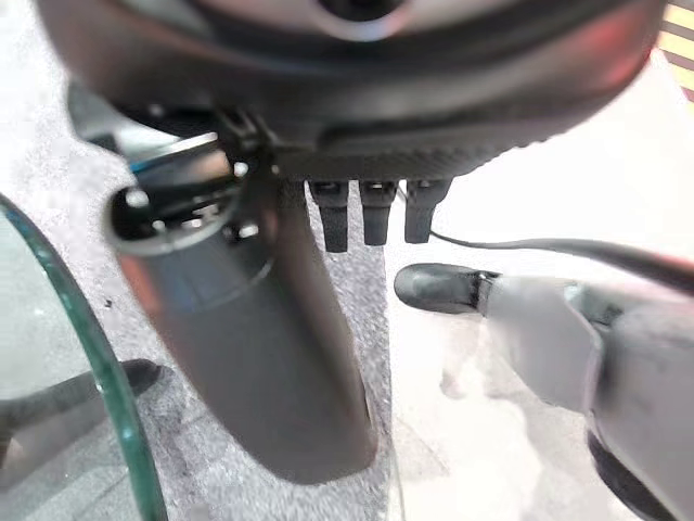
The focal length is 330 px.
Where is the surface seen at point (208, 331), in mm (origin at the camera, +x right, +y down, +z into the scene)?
(-28, 13, 67)

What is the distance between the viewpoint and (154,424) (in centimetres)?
53.5

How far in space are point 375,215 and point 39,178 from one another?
2.562 feet

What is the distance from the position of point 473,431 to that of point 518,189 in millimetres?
398

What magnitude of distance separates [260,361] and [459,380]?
1.678 feet

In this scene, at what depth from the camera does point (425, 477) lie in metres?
0.512

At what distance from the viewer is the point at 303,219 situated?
7.5 cm

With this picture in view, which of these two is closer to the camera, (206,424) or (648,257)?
(648,257)

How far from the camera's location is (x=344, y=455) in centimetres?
10.7

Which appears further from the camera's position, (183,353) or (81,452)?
(81,452)

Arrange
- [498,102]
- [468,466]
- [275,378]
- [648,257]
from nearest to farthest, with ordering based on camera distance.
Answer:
[498,102], [275,378], [648,257], [468,466]

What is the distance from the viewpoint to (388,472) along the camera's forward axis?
53.4 cm

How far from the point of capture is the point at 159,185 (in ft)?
0.186

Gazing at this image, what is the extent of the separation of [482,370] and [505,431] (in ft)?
0.324

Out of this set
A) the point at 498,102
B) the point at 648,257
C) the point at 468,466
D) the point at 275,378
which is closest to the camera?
the point at 498,102

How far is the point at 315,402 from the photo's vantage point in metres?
0.086

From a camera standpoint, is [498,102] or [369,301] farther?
[369,301]

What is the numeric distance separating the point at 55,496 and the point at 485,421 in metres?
0.692

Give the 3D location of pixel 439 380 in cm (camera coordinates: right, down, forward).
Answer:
(15.1, 17.6, 52.3)

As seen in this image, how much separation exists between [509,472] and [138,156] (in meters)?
0.628

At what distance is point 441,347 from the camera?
52.7cm

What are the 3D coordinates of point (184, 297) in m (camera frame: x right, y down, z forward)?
(-0.030, 0.005, 0.061)

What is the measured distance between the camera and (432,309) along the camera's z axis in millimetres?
530
